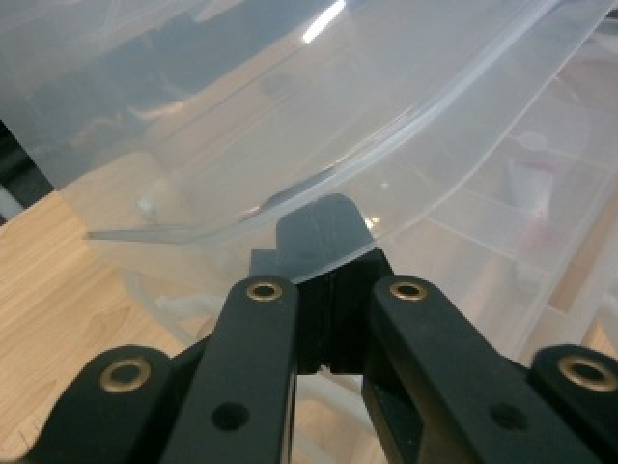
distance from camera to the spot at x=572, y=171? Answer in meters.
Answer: about 0.367 meters
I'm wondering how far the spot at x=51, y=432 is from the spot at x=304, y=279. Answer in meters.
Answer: about 0.054 meters
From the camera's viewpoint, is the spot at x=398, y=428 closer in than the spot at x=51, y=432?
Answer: nope
